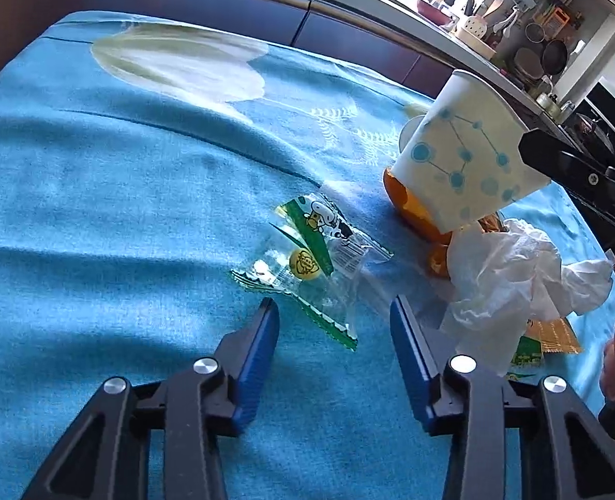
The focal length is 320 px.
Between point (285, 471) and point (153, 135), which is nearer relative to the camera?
point (285, 471)

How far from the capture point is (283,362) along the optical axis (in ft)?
0.388

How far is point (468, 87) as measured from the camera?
143 mm

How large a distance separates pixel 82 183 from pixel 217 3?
0.440 meters

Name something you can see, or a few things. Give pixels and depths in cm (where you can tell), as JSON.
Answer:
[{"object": "clear snack wrapper", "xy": [311, 262]}, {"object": "crumpled white tissue", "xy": [512, 282], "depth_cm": 14.1}, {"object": "desk", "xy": [73, 179], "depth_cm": 11.7}]

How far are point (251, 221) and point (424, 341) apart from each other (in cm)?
9.6

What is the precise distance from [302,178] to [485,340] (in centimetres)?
13.4

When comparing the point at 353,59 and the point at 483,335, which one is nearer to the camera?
the point at 483,335

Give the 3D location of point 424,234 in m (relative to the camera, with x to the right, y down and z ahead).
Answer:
(0.075, -0.010, 0.195)

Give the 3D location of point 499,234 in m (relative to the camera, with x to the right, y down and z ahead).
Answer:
(0.110, -0.007, 0.160)

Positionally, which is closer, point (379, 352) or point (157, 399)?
point (157, 399)

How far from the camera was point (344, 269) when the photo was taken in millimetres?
152

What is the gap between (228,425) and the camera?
68 mm

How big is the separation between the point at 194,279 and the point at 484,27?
173.8 centimetres

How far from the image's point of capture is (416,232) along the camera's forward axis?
0.200m

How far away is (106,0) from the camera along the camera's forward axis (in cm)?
28.4

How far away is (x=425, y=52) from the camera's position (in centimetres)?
62.7

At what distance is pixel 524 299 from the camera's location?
134 mm
